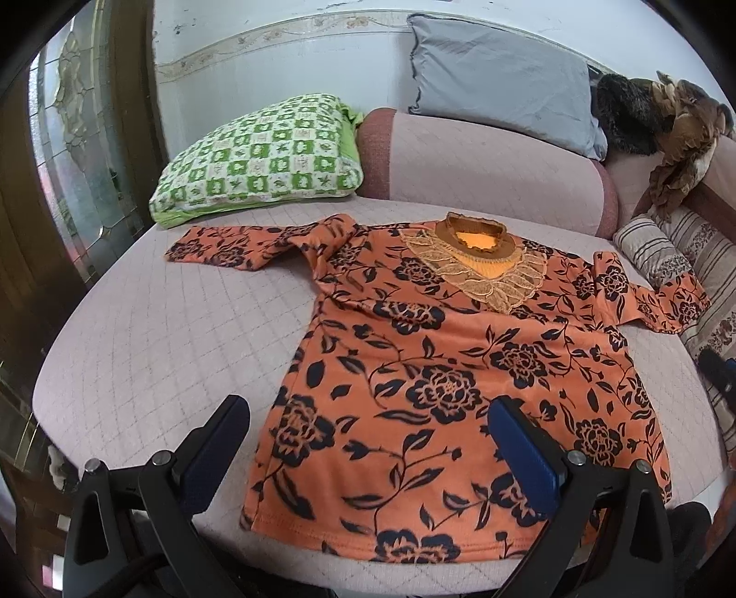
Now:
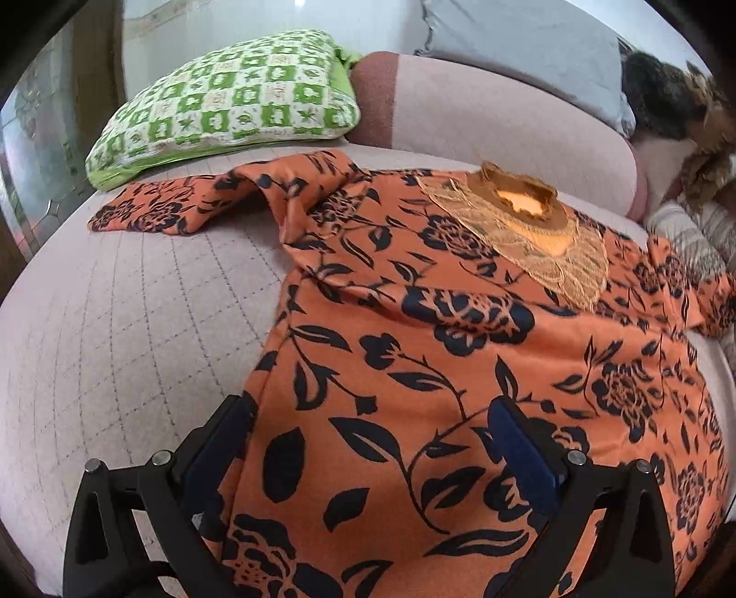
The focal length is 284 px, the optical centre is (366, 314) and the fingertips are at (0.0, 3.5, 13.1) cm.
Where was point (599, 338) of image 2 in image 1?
[496, 326]
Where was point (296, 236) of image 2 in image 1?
[322, 276]
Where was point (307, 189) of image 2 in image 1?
[327, 249]
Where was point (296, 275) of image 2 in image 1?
[322, 296]
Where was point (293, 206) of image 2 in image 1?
[320, 260]
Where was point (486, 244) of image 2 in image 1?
[436, 274]
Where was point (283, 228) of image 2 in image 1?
[314, 271]
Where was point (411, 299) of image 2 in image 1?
[378, 307]
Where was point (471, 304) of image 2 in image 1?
[407, 308]
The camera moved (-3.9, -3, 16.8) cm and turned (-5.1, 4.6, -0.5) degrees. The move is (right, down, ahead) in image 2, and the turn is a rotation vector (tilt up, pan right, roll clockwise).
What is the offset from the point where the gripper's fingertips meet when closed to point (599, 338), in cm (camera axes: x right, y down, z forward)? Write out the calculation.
In image 1: (496, 326)
Lens distortion: too large to triangulate
Depth: about 15.2 cm
Right of the camera: about 16.7 cm
Down from the camera: about 1.7 cm
From the fingertips = (right, down, depth) - fingertips = (16.7, 1.7, 15.2) - (0.0, 3.5, 13.1) = (16.7, -1.8, 2.1) cm
If I closed now, would that point be between the fingertips? no
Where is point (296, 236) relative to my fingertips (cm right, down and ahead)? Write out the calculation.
In image 1: (322, 276)
Lens distortion: too large to triangulate
Depth: about 19.1 cm
Right of the camera: about -4.9 cm
Down from the camera: about -5.5 cm
From the fingertips = (right, down, depth) - fingertips = (-4.9, -5.5, 19.1) - (0.0, 3.5, 13.1) = (-4.9, -9.0, 6.0) cm
If I closed now, would that point be between the fingertips? no
